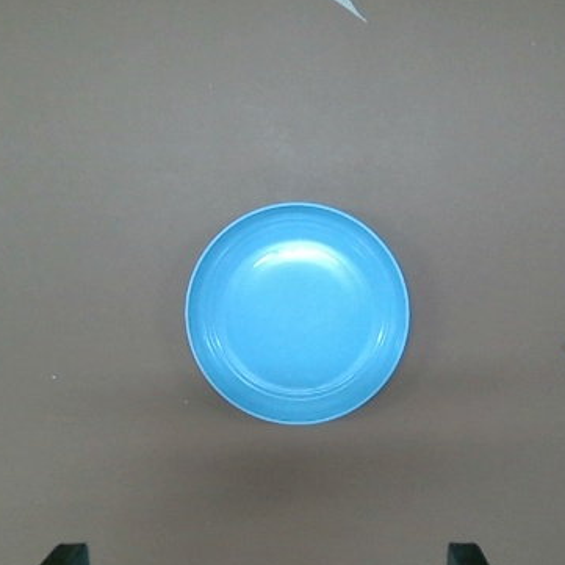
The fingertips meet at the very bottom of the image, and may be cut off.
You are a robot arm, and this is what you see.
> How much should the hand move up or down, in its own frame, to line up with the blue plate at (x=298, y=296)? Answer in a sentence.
The TCP, moving up or down in the gripper's own frame to center on the blue plate at (x=298, y=296), needs to go 0.056 metres up.
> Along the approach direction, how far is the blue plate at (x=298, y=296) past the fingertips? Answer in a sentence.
In the gripper's forward direction, the gap from the tips to the blue plate at (x=298, y=296) measures 0.393 metres.
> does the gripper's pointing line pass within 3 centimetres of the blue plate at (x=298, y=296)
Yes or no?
No
